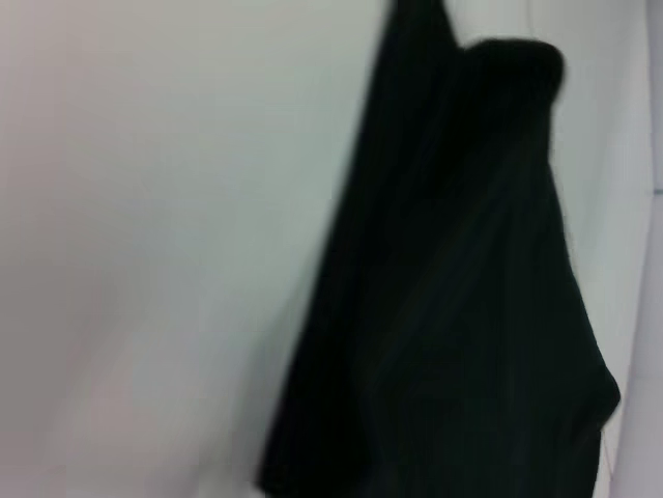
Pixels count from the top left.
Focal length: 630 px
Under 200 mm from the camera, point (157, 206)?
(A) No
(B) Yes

B

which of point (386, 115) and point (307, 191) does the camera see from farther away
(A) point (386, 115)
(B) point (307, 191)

A

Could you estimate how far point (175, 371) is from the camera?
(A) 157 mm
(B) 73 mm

A

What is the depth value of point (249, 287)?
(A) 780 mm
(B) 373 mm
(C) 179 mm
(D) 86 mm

C

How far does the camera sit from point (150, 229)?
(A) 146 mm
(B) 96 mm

A

